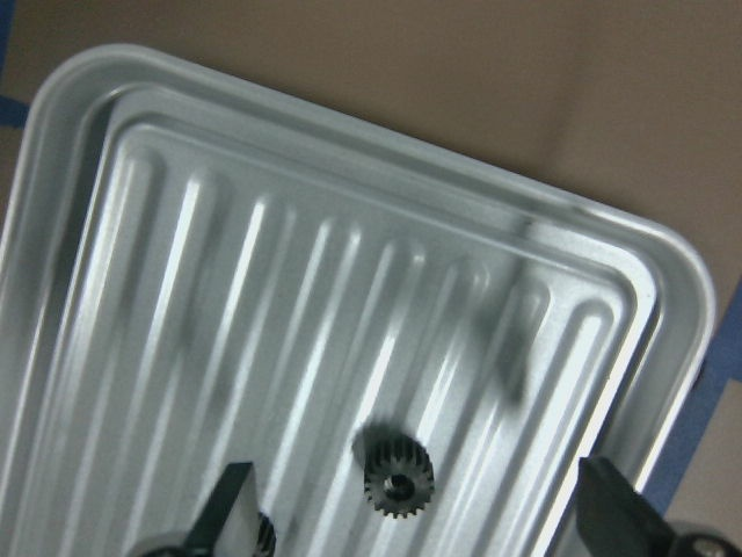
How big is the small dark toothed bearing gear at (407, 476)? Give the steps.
True size ≈ 2.1 cm
Edge pixels: (364, 476), (433, 476)
Size in pixels = 433 - 364 = 69 px
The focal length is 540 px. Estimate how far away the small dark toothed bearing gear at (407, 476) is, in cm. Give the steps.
Depth = focal length × true size / size in pixels = 540 × 2.1 / 69 = 16.4 cm
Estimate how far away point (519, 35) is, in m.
0.154
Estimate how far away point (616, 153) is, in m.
0.159
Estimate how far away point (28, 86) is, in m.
0.158
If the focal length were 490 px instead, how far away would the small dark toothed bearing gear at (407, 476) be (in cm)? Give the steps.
Depth = focal length × true size / size in pixels = 490 × 2.1 / 69 = 14.9 cm
